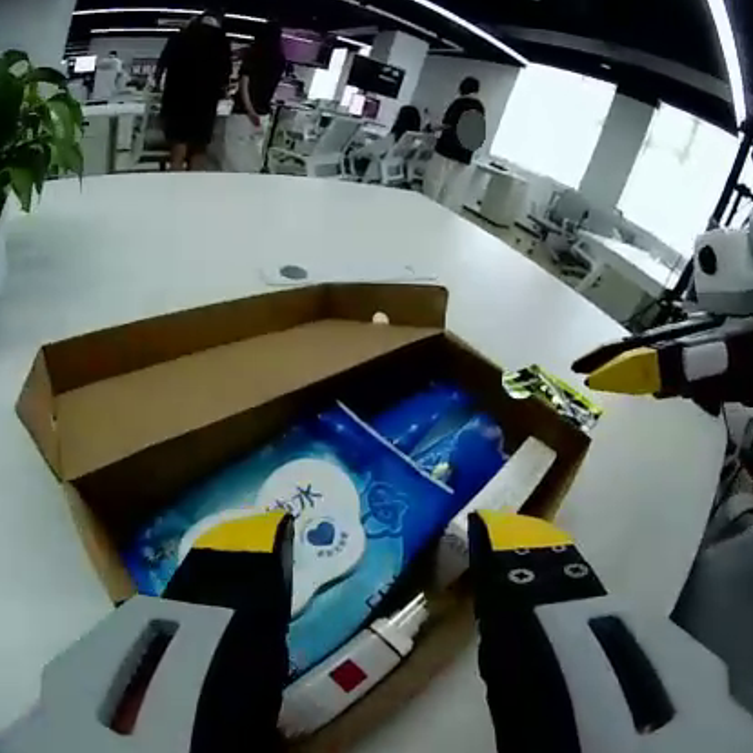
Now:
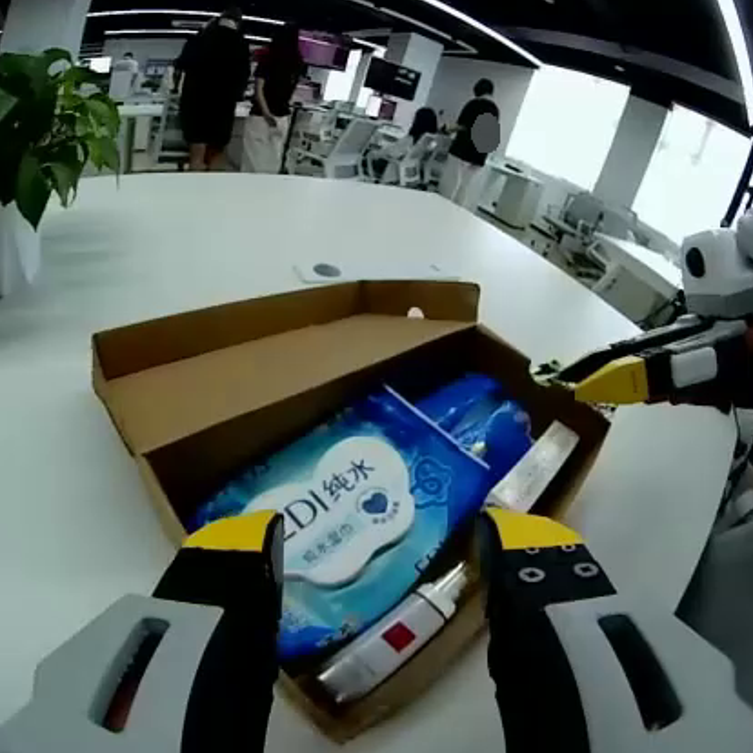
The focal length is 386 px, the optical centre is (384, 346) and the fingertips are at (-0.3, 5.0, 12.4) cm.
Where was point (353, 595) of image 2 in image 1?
[295, 634]
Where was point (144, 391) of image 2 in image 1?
[84, 409]
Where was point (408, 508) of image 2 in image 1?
[358, 539]
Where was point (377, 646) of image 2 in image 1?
[324, 685]
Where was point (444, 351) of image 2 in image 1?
[407, 362]
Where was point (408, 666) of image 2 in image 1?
[358, 706]
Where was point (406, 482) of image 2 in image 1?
[357, 509]
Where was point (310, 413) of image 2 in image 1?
[255, 432]
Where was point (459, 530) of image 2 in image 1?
[418, 559]
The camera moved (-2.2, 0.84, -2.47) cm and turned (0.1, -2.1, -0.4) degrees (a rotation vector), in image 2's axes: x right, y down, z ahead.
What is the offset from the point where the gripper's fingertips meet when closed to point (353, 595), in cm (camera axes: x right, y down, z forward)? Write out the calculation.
In image 1: (295, 634)
Lens distortion: too large to triangulate
Depth by eye ≈ 17.6 cm
Right of the camera ≈ -1.7 cm
Down from the camera ≈ 13.4 cm
Offset = (right, down, depth) - fingertips = (-1.7, 13.4, 17.6) - (-0.3, 5.0, 12.4) = (-1.4, 8.4, 5.2) cm
If I closed now, would that point be between the fingertips? no
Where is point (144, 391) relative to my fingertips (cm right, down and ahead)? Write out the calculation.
In image 1: (84, 409)
Lens distortion: too large to triangulate
Depth by eye ≈ 22.7 cm
Right of the camera ≈ -16.5 cm
Down from the camera ≈ 3.1 cm
Offset = (right, down, depth) - fingertips = (-16.5, 3.1, 22.7) - (-0.3, 5.0, 12.4) = (-16.2, -1.9, 10.3) cm
If I closed now, would that point be between the fingertips? no
